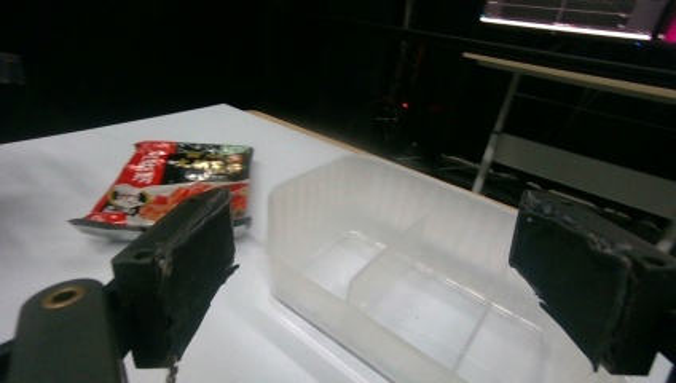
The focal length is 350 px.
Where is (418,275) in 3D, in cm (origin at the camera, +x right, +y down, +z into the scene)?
(8.1, 8.2, 34.1)

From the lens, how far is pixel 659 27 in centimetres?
121.7

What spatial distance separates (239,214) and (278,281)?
9.9 cm

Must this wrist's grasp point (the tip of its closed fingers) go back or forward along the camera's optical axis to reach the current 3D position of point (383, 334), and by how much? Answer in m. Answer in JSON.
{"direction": "forward", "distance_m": 0.106}

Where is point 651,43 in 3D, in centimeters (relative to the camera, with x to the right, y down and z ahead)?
(112.4, -53.0, 123.0)

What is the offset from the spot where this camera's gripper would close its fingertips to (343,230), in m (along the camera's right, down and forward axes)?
(-0.001, 0.033, 0.265)

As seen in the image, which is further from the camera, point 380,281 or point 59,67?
point 59,67

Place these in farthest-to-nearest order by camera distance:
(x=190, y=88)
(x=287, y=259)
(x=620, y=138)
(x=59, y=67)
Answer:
(x=620, y=138), (x=190, y=88), (x=59, y=67), (x=287, y=259)

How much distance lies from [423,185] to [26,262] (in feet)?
1.174

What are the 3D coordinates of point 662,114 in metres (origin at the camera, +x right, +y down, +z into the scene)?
(1.381, -0.331, 1.456)

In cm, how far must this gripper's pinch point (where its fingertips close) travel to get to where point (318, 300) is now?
15.5

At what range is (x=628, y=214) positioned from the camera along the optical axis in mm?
1817

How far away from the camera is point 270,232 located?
279 millimetres

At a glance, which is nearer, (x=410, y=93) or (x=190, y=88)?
(x=190, y=88)

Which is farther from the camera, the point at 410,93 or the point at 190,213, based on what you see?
the point at 410,93

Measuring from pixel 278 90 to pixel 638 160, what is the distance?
1.683 m

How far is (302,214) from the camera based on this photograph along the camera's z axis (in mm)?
310

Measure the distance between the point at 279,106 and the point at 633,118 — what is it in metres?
1.607

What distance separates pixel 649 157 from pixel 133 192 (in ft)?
6.520

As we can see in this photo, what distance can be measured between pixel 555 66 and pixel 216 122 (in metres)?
0.942

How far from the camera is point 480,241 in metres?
0.306

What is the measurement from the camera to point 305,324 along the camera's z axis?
276 mm

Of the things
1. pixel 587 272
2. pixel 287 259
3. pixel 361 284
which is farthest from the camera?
pixel 287 259

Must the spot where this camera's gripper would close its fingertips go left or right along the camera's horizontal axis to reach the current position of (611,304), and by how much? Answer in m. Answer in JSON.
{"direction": "right", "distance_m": 0.043}

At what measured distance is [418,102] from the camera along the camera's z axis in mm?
2287

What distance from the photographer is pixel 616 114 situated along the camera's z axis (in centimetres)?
154.9

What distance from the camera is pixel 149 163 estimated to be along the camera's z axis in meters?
0.408
